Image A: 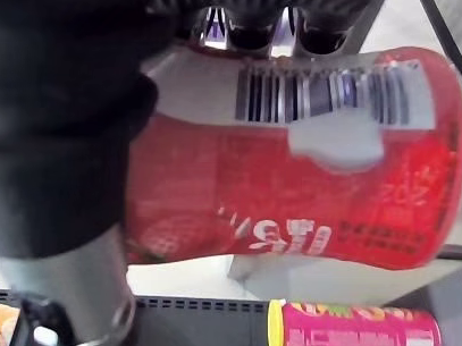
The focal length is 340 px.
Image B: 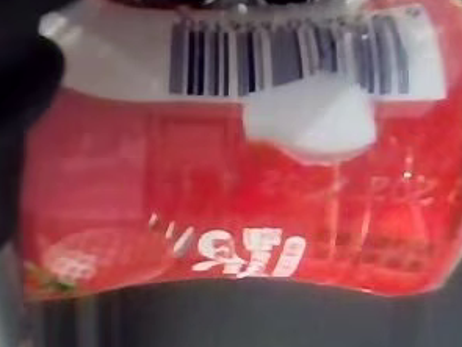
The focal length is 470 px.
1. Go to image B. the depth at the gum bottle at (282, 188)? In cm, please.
8.5
